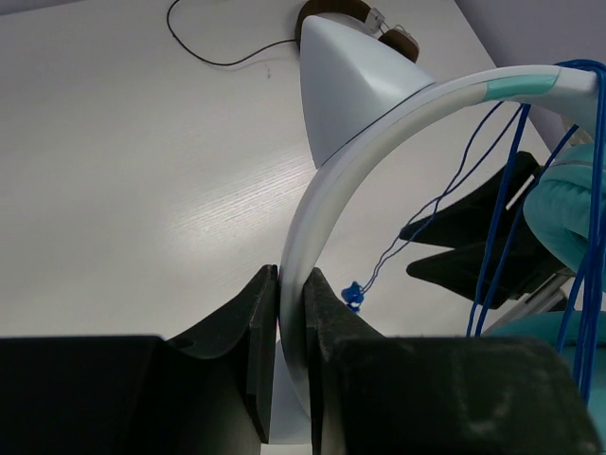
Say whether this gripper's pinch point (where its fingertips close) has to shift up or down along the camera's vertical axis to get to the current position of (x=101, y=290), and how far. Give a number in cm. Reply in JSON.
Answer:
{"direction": "down", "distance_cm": 5.1}

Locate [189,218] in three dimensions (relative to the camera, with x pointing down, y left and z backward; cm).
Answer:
(-1.9, 15.0, -48.0)

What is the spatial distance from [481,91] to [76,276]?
456 mm

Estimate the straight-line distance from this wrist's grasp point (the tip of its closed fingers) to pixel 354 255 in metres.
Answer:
0.394

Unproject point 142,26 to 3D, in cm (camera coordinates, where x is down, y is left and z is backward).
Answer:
(-29.9, 23.6, -53.0)

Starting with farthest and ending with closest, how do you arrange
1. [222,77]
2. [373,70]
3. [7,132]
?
[222,77]
[7,132]
[373,70]

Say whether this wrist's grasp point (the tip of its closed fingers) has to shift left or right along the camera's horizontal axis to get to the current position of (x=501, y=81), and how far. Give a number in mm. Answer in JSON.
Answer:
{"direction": "right", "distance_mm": 67}

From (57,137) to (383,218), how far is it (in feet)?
1.488

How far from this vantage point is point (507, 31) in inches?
27.49

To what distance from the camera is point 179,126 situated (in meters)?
0.508

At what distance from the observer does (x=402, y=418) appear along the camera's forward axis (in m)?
0.030

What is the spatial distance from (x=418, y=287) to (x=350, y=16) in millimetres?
474

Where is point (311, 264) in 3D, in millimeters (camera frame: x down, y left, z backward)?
(11, -2, -124)

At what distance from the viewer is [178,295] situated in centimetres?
45.3

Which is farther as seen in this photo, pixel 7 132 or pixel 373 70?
pixel 7 132

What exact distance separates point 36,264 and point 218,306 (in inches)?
8.25

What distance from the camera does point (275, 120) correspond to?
55.4 centimetres

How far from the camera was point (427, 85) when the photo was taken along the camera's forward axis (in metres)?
0.120

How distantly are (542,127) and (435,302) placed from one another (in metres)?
0.435

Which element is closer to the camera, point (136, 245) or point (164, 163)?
point (136, 245)

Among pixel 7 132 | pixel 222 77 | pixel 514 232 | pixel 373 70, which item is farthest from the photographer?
pixel 222 77

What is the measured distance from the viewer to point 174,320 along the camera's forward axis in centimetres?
44.4

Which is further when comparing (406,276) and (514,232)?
(406,276)

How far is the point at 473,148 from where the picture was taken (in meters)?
0.657

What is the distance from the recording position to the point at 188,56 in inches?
21.26

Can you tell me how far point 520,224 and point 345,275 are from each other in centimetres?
28.2

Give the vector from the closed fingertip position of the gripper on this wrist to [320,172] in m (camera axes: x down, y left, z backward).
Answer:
(-0.036, -0.011, 0.026)
